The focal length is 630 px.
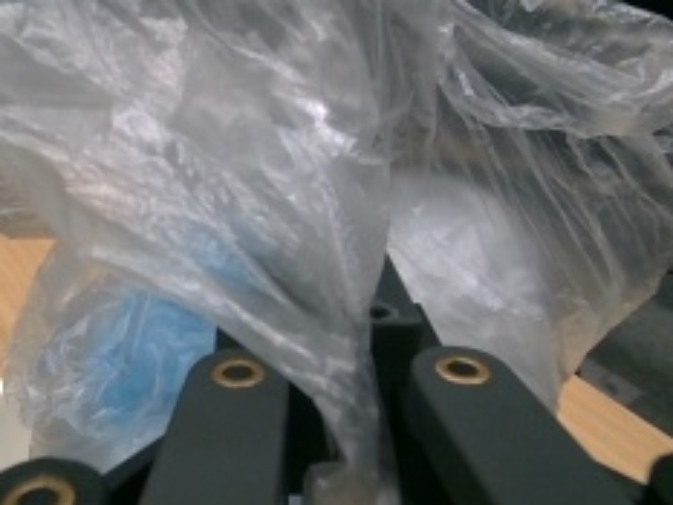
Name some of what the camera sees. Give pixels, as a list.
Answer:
- bag (226, 160)

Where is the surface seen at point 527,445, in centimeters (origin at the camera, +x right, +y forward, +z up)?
(1.7, 6.1, -1.8)

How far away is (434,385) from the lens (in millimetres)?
70

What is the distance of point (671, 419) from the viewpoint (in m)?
1.451

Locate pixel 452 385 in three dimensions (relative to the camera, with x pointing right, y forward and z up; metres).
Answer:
(0.012, 0.071, -0.014)

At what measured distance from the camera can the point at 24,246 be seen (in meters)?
0.572

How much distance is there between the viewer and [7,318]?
49.2 centimetres

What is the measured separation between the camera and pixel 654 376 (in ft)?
5.094

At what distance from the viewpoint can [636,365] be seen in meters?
1.581

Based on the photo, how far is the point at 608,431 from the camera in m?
0.494

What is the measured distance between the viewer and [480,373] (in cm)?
7.4
